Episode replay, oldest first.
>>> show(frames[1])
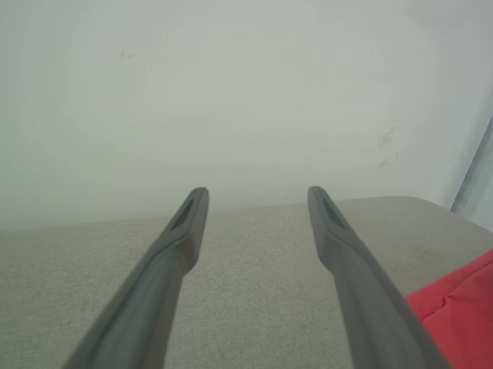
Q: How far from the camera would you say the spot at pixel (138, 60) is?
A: 19 in.
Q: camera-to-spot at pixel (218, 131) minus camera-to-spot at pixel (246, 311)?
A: 13 in.
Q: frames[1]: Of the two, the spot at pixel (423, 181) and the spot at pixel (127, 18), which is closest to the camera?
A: The spot at pixel (127, 18).
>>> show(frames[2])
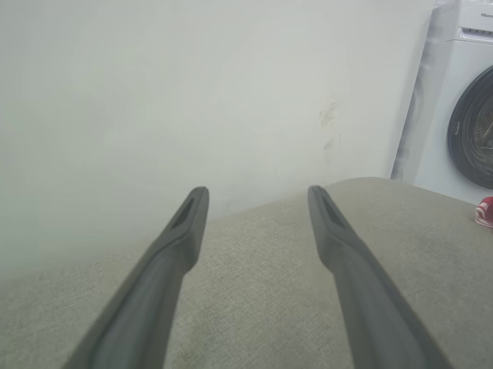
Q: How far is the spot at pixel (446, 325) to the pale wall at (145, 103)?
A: 18 in.
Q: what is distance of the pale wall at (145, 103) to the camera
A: 16 in.
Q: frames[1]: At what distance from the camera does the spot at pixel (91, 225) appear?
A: 16 in.
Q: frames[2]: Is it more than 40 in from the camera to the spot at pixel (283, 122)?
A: No.
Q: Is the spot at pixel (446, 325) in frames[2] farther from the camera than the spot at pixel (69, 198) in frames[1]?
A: No.
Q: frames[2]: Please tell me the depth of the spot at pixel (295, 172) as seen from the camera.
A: 27 in.
